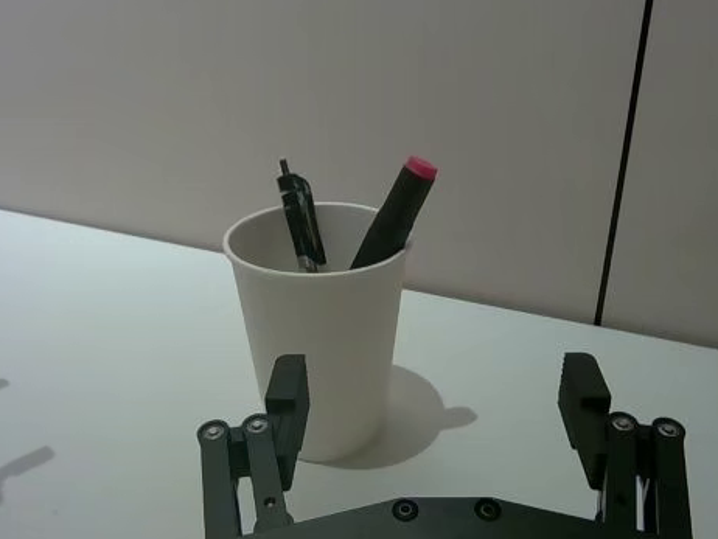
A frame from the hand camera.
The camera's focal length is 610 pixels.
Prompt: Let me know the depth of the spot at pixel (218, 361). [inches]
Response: It's 15.7 in away.

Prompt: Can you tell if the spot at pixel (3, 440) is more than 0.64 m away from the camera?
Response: no

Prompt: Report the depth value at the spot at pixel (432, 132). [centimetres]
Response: That's 42.6 cm.

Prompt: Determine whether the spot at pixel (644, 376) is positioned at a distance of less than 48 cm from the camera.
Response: yes

